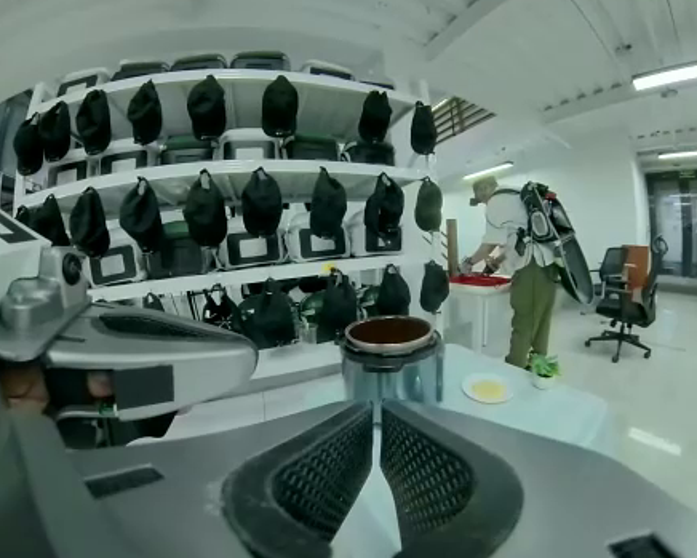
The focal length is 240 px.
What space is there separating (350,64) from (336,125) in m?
0.810

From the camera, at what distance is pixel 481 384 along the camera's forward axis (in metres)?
0.609

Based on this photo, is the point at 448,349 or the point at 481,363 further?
the point at 448,349

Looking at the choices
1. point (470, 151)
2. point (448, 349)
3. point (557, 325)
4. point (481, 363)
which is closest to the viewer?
point (481, 363)

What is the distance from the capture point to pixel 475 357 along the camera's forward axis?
0.782 meters

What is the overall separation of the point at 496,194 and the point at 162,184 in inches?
69.90

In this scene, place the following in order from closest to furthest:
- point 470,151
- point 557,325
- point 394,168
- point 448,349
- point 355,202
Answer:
1. point 448,349
2. point 394,168
3. point 355,202
4. point 557,325
5. point 470,151

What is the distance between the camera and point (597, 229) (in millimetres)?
2488

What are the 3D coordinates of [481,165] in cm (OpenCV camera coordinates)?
(268.6, -235.4, 422.5)

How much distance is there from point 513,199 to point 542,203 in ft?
0.620

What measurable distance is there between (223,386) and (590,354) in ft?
9.207

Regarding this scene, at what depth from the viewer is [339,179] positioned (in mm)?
1111

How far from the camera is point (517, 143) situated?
338.1 cm

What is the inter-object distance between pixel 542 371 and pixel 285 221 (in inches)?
47.44

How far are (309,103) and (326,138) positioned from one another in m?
0.211

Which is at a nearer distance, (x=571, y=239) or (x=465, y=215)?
(x=571, y=239)

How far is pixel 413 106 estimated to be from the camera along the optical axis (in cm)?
111.1

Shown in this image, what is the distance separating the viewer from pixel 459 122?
381.8cm

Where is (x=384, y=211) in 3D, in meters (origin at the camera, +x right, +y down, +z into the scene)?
(0.149, -0.285, 0.990)

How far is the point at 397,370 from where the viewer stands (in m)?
0.459

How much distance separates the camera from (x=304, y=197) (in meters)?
1.487

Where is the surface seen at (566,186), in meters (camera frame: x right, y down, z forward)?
(3.436, -1.514, 2.817)

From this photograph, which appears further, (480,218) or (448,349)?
(480,218)
